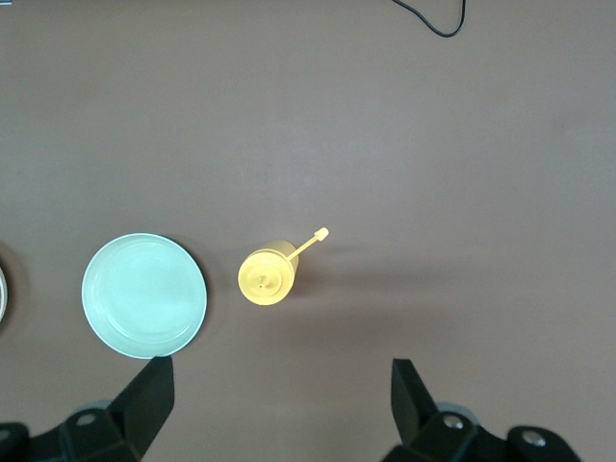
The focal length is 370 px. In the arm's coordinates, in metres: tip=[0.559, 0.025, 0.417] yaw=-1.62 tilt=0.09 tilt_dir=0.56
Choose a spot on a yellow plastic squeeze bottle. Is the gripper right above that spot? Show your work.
Yellow plastic squeeze bottle: at (266, 278)
Spot straight below the gripper: (315, 259)
Gap right in the picture ≈ -0.049 m
Gap up in the picture ≈ 0.000 m
Picture right, in the arm's axes = (cos(yaw), sin(yaw)) = (cos(-1.62), sin(-1.62)) = (-0.049, -0.999)
Picture up, in the arm's axes = (-sin(yaw), cos(yaw)) = (0.999, -0.049)
Move = gap right × picture right + gap up × picture up = -0.049 × (-0.049, -0.999) + 0.000 × (0.999, -0.049) = (0.002, 0.049) m
New position = tip + move = (0.559, 0.025) + (0.002, 0.049) = (0.561, 0.074) m
Distance to move = √(0.002² + 0.049²) = 0.049 m
Lined up (within 0.02 m)? 0.049 ≥ 0.02, so no
